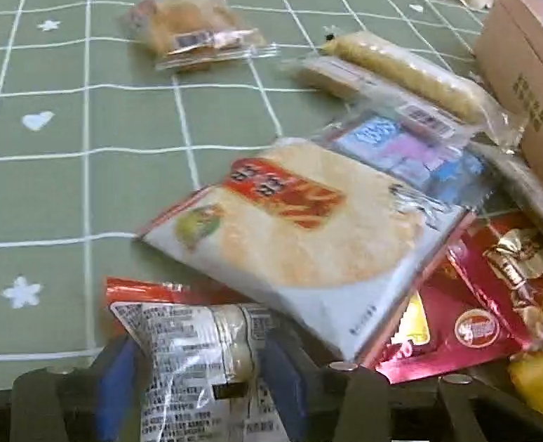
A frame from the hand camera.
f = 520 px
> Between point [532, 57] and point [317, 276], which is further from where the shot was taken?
Point [532, 57].
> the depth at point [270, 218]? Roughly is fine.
0.19 m.
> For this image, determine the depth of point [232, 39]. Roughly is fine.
0.27 m.
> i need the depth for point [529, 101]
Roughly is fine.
0.30 m.
